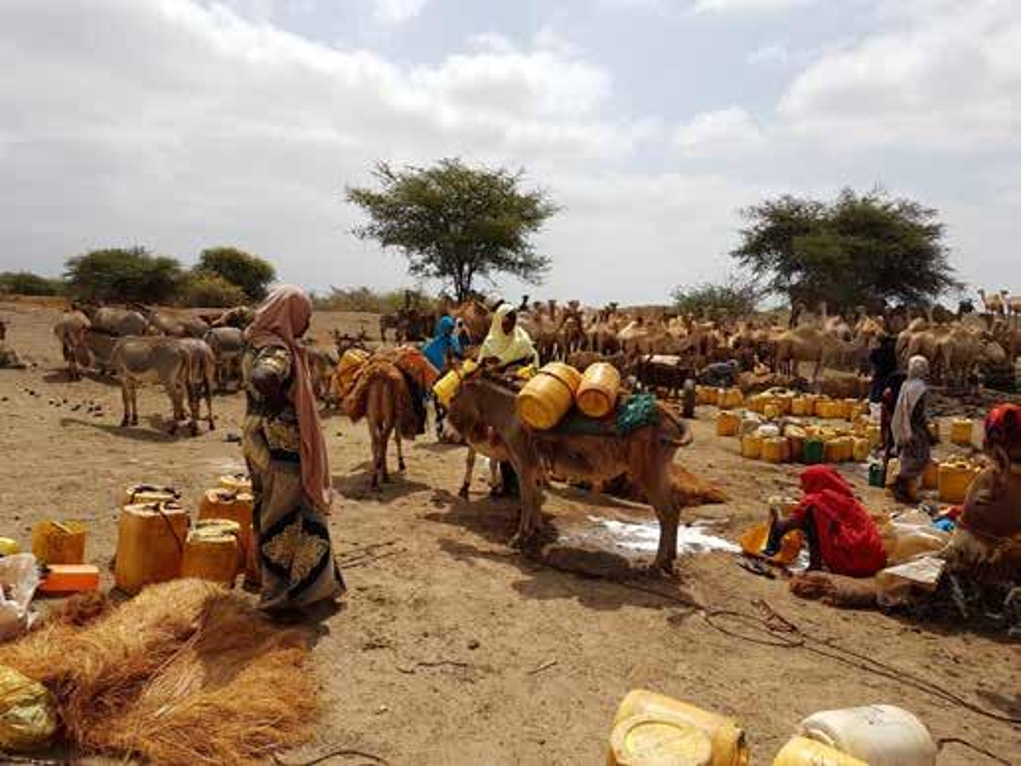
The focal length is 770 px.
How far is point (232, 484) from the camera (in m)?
6.629
